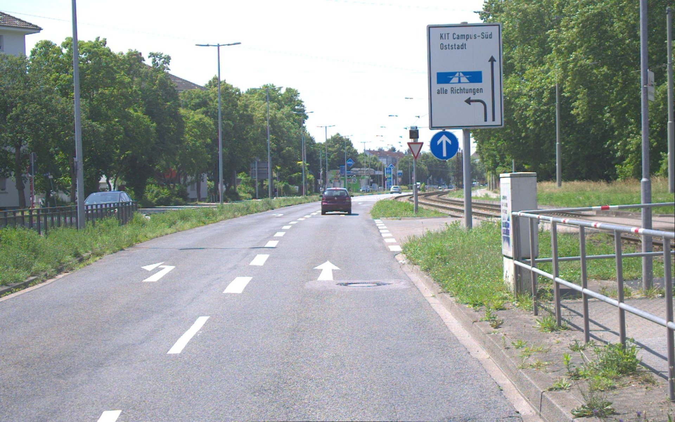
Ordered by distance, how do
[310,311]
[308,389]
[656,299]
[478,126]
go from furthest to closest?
1. [478,126]
2. [310,311]
3. [656,299]
4. [308,389]

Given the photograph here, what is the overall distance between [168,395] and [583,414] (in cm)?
314

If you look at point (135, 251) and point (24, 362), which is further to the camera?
point (135, 251)

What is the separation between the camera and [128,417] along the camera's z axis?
25.8 feet

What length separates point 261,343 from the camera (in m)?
11.6

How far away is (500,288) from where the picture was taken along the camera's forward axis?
1426 centimetres

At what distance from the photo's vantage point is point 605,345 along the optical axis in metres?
9.67

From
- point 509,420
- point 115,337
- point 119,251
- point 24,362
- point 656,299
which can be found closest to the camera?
point 509,420

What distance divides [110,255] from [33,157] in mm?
55978

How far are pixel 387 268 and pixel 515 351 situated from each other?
11817 mm

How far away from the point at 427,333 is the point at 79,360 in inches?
144

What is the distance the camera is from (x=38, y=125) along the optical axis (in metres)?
74.8

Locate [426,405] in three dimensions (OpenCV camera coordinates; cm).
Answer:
(64, 139, 846)

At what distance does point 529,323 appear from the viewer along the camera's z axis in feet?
38.7

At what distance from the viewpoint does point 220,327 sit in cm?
1291

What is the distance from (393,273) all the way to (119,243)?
31.4 ft

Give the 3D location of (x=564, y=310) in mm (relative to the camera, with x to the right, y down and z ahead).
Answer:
(2091, 944, 11013)

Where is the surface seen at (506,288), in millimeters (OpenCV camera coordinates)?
(1886, 896, 13249)

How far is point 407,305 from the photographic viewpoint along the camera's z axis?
598 inches

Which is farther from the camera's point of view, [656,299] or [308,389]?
[656,299]

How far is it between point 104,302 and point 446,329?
196 inches

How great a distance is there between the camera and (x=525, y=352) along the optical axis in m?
9.90

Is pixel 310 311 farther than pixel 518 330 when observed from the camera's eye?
Yes
